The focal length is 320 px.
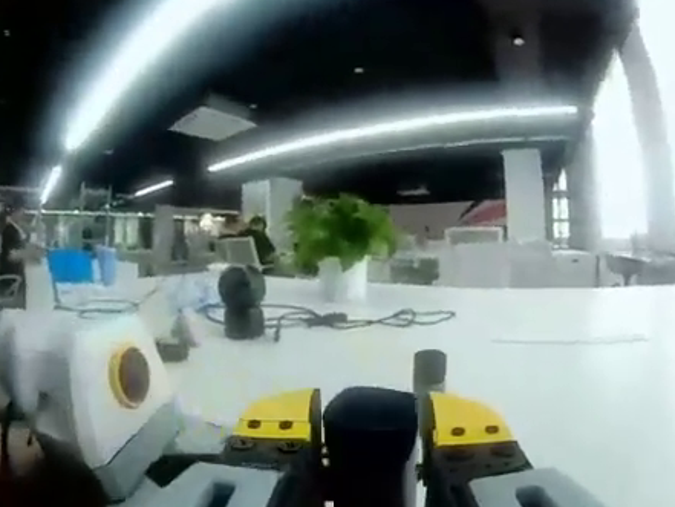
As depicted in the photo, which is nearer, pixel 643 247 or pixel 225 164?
pixel 643 247

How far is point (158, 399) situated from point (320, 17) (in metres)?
2.760

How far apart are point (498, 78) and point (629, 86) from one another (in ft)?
4.755

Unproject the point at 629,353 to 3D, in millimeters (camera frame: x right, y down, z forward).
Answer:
(434, 162, 327)

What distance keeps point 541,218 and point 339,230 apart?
4.857 meters

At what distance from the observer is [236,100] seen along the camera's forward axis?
336.7 cm

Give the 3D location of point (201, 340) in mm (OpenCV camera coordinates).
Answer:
(-257, 162, 555)

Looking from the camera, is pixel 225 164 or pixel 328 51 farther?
pixel 225 164

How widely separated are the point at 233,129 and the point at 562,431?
14.256 feet

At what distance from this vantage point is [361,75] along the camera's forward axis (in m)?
2.979

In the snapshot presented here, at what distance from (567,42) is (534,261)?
2361 mm

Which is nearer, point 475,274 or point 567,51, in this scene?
point 475,274

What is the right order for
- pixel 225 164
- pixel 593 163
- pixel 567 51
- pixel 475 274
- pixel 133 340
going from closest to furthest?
pixel 133 340 → pixel 475 274 → pixel 567 51 → pixel 593 163 → pixel 225 164

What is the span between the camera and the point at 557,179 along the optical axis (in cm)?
446.1

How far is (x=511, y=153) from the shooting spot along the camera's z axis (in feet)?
15.180

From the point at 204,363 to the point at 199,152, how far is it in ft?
16.422

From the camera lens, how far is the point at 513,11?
68.13 inches

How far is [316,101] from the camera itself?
3546mm

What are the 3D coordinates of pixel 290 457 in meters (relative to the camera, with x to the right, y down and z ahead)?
(-0.013, 0.048, 0.066)

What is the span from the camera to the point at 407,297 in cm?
100.3

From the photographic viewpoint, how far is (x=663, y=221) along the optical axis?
139.1 cm

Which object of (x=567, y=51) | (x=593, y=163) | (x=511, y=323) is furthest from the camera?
(x=593, y=163)

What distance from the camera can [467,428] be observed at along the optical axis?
0.244 feet
